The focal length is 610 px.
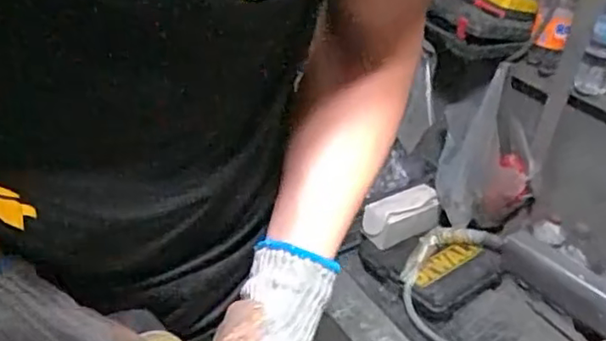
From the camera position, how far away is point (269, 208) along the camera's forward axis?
44.8cm

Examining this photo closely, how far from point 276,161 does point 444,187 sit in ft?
3.81

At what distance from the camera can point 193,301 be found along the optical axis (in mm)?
434

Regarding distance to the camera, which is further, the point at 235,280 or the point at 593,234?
the point at 593,234

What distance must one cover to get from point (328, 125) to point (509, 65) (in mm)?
1102

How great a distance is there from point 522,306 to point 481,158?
1.247 feet

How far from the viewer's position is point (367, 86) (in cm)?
40.8

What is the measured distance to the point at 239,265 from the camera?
45.1cm

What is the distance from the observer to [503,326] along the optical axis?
1486 millimetres

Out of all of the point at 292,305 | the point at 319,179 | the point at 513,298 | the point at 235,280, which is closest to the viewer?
the point at 292,305

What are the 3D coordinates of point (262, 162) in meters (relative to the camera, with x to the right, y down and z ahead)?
(-0.028, -0.006, 0.428)

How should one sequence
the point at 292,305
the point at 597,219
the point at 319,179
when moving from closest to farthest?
the point at 292,305
the point at 319,179
the point at 597,219

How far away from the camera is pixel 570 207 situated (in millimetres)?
1442

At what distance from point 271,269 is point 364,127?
114 millimetres

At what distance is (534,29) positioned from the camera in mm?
1290

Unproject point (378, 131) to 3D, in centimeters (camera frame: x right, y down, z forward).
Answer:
(5.2, -2.7, 41.8)

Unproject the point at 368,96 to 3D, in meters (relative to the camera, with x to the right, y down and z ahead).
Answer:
(0.044, -0.050, 0.409)

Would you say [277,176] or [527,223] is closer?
[277,176]

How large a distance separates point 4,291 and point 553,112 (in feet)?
4.16

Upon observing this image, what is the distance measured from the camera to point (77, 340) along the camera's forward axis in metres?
0.32

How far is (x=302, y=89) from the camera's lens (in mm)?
426

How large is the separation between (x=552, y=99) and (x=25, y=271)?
125.6 cm

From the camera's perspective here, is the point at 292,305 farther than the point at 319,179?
No
